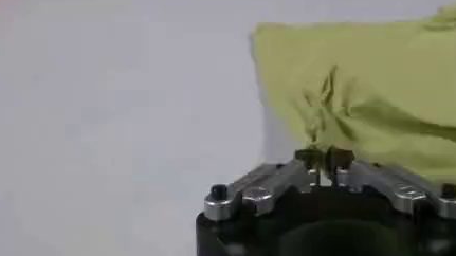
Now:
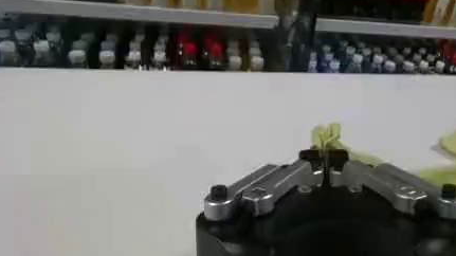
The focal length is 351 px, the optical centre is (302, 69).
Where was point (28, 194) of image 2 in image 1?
[129, 38]
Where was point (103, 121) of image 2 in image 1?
[171, 7]
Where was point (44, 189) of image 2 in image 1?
[138, 36]
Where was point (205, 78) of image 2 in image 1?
out of view
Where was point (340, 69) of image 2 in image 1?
hidden
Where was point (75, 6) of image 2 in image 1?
out of view
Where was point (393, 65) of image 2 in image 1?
out of view
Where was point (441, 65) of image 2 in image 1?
out of view
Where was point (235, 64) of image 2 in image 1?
out of view
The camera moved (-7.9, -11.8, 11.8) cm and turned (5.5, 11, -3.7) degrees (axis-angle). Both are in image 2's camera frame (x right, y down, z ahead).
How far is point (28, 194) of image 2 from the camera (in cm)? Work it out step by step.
In image 1: (129, 38)
Lens distortion: small
Corrected for the turn = (129, 38) rotated by (-5.5, -11, 3.7) degrees = (38, 55)
Parallax in y = 55 - 194 = -139 px
Pixels from centre = 55 - 69 = -14 px
Depth = (focal length * move down - pixels from centre * move ahead) / parallax = (351 * (-11.8) - (-14) * 11.8) / (-139) = (-4141.8 - (-165.2)) / (-139) = -3976.6 / (-139) = 28.6 cm
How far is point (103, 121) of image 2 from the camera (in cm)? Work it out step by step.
In image 1: (171, 7)
Lens distortion: small
Corrected for the turn = (171, 7) rotated by (-5.5, -11, 3.7) degrees = (94, 26)
Parallax in y = 26 - 121 = -95 px
Pixels from centre = 26 - 69 = -43 px
Depth = (focal length * move down - pixels from centre * move ahead) / parallax = (351 * (-11.8) - (-43) * 11.8) / (-95) = (-4141.8 - (-507.4)) / (-95) = -3634.4 / (-95) = 38.3 cm
